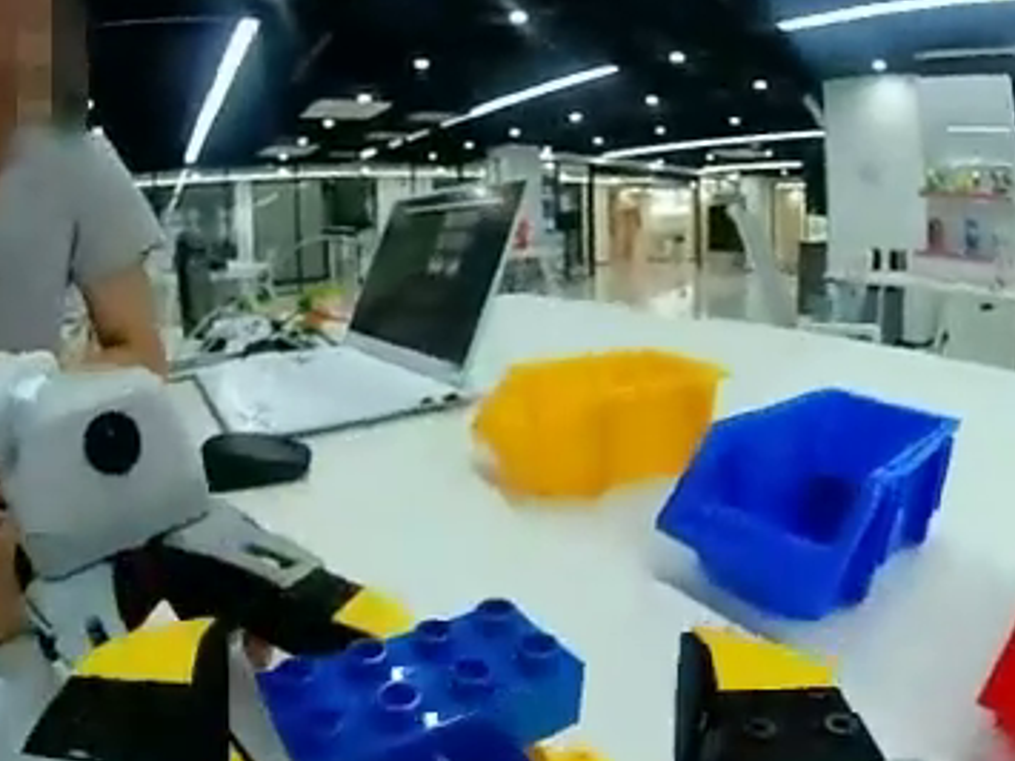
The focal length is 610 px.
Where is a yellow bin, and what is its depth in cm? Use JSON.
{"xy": [581, 424], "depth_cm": 39.0}
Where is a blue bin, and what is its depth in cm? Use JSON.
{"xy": [801, 490], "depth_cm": 34.4}
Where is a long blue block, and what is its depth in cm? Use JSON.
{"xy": [370, 702], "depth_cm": 10.7}
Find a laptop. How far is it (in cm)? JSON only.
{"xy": [401, 359], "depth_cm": 74.4}
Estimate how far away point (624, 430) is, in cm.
40.1
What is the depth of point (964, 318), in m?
2.102
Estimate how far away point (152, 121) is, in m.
5.014
